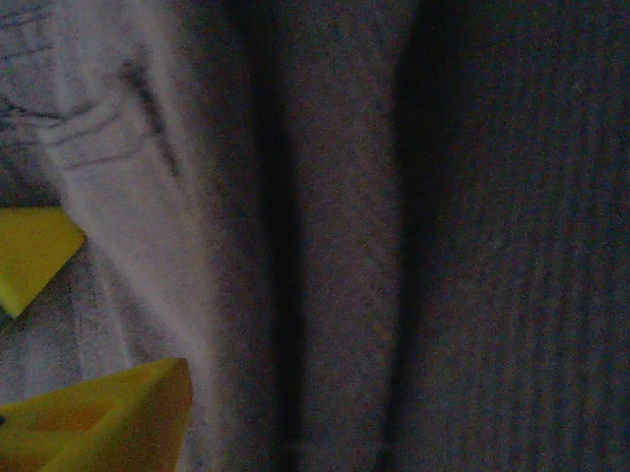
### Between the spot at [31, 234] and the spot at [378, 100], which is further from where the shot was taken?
The spot at [31, 234]

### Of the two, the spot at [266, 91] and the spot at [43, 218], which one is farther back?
The spot at [43, 218]

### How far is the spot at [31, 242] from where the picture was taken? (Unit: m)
Approximately 0.131 m

